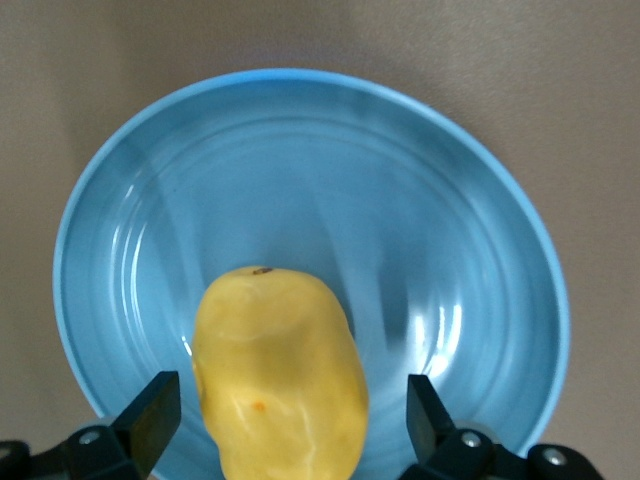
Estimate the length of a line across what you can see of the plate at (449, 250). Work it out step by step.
Real span ≈ 18.6 cm
Opposite edges: (53, 274), (562, 274)
Span in pixels = 562 - 53 = 509 px
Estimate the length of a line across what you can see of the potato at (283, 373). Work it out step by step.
Real span ≈ 5.7 cm
Opposite edges: (194, 373), (363, 373)
Span in pixels = 363 - 194 = 169 px
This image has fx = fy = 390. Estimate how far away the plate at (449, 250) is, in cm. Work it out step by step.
Distance = focal length * real span / span in pixels = 390 * 18.6 / 509 = 14.3 cm
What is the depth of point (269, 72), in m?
0.12
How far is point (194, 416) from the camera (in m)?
0.18
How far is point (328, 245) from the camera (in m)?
0.15
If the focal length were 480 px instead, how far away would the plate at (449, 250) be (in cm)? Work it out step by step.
Distance = focal length * real span / span in pixels = 480 * 18.6 / 509 = 17.5 cm
